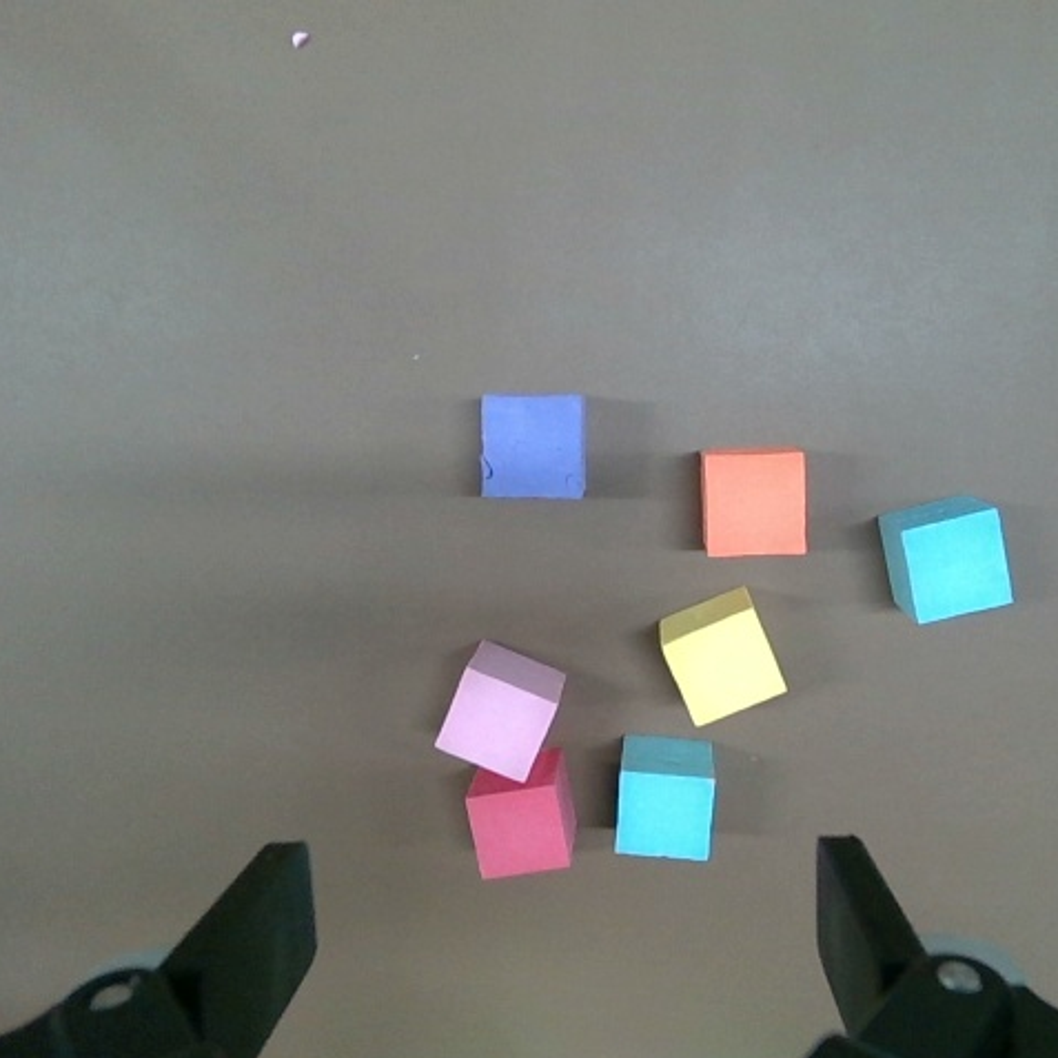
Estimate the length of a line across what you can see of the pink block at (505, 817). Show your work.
Physical size ≈ 6.6 cm
Endpoints: (470, 825), (570, 805)
Size in pixels = √((570 − 470)² + (825 − 805)²) = 102 px
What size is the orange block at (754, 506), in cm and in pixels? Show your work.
Physical size ≈ 6.2 cm
Endpoints: (754, 449), (754, 553)
Size in pixels = 553 − 449 = 104 px
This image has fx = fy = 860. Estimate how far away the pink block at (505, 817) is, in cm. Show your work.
Distance = focal length × physical size ÷ size in pixels = 860 × 6.6 ÷ 102 = 55.6 cm
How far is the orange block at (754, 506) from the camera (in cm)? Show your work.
Distance = focal length × physical size ÷ size in pixels = 860 × 6.2 ÷ 104 = 51.3 cm
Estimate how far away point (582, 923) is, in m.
0.634
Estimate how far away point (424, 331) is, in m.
0.555
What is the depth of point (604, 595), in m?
0.586
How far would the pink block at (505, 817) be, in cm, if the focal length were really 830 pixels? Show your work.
Distance = focal length × physical size ÷ size in pixels = 830 × 6.6 ÷ 102 = 53.7 cm
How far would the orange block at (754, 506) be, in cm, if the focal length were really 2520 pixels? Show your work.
Distance = focal length × physical size ÷ size in pixels = 2520 × 6.2 ÷ 104 = 150.2 cm
